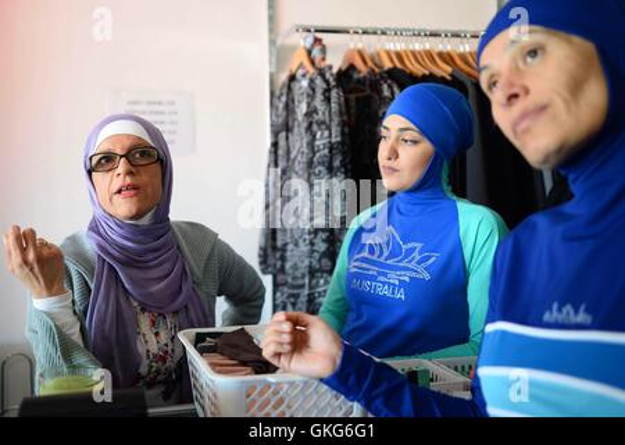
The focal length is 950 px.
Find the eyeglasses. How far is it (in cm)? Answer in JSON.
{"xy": [129, 156], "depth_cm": 195.1}
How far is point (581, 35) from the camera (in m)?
1.289
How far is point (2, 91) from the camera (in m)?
2.937
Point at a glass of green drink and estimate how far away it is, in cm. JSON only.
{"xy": [67, 380], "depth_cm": 153.1}
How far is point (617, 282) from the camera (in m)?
1.274
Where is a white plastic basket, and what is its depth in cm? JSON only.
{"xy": [281, 387], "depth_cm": 146.8}
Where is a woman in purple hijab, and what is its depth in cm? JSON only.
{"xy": [129, 270], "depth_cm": 198.0}
